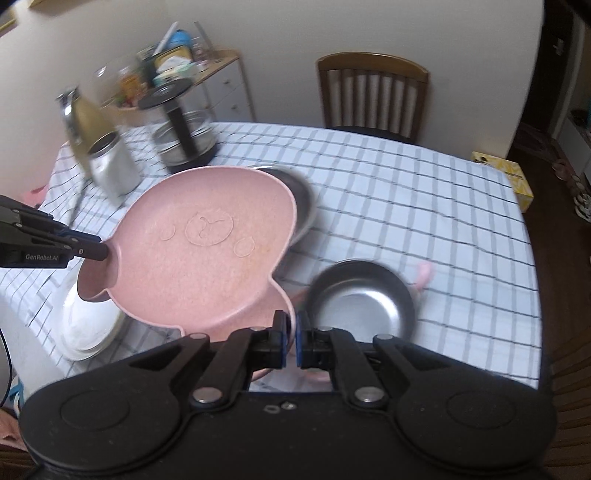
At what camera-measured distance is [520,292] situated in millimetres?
302

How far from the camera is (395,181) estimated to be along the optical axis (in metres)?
0.453

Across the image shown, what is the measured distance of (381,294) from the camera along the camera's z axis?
0.986 feet

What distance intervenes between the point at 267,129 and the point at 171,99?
0.814 feet

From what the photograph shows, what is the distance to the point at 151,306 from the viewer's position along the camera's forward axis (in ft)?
0.603

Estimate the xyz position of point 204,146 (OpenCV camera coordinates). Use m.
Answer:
(-0.176, -0.217, 0.517)

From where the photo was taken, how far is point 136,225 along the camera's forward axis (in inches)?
8.88

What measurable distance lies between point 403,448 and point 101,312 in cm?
47.1

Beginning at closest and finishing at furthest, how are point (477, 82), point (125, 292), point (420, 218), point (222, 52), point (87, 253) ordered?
point (125, 292) < point (87, 253) < point (420, 218) < point (477, 82) < point (222, 52)

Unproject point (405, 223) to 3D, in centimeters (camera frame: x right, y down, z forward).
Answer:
(17.9, -4.4, 40.0)

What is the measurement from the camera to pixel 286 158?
0.521 m

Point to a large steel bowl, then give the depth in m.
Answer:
[305, 207], 0.392 m

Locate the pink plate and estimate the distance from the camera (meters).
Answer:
[200, 259], 0.203 meters

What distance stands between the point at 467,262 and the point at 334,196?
0.780 ft

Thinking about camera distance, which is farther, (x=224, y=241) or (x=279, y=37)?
(x=279, y=37)

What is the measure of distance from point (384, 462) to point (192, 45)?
4.524ft

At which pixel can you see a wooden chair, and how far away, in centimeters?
[373, 96], 99.4 centimeters

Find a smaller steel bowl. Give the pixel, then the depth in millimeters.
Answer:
(362,299), 309 millimeters

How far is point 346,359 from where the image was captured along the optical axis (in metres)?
0.076

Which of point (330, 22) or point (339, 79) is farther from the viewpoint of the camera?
point (339, 79)

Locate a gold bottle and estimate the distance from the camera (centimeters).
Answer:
(83,118), 44.6 centimeters

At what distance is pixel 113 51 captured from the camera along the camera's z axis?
722 mm
